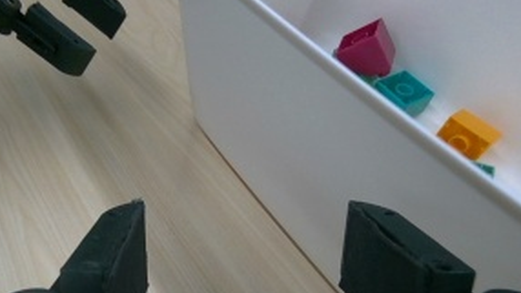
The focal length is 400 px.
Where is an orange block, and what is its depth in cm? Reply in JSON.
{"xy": [469, 133], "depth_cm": 26.0}
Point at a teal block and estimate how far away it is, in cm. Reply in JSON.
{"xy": [405, 90], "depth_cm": 30.3}
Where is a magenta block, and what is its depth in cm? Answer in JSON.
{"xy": [367, 48], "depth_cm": 28.6}
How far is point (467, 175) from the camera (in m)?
0.11
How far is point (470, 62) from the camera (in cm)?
27.4
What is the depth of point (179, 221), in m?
0.27
